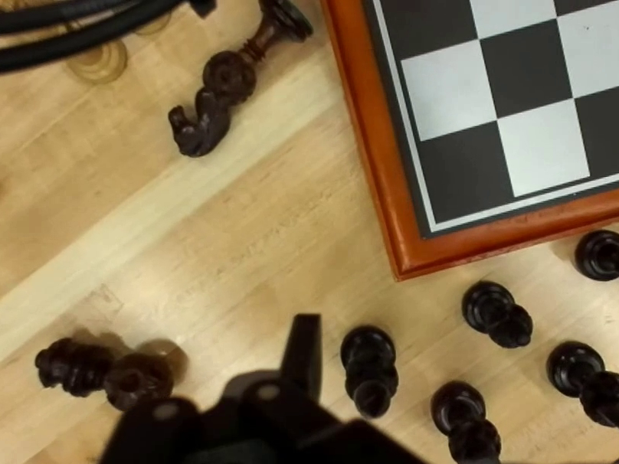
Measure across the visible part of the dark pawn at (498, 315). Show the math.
Real span ≈ 2.2 cm
Edge pixels: (482, 332), (514, 300)
Apparent span = √((514 − 482)² + (332 − 300)²) = 45 px
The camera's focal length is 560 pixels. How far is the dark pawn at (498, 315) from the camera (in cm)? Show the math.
Depth = focal length × real span ÷ apparent span = 560 × 2.2 ÷ 45 = 27.4 cm
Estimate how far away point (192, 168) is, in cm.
30.0
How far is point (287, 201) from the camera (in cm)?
30.4
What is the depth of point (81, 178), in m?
0.299
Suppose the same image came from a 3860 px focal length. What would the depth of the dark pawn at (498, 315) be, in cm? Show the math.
Depth = focal length × real span ÷ apparent span = 3860 × 2.2 ÷ 45 = 188.7 cm
